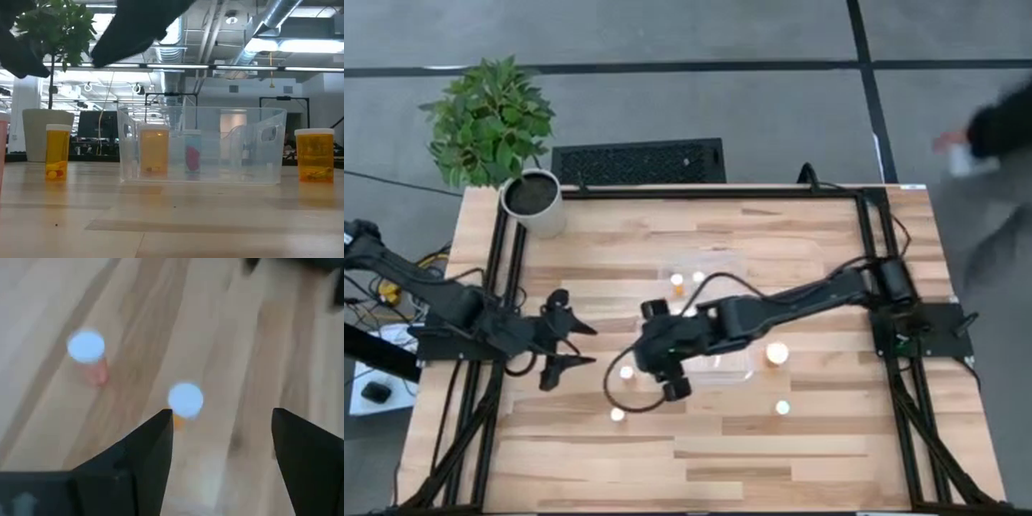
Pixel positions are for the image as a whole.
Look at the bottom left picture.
* **lateral move to align with the orange bottle at (187, 401) (centimetres; positive means left):** 1.2
* **TCP to the orange bottle at (187, 401) along tool axis (centimetres):** 7.5
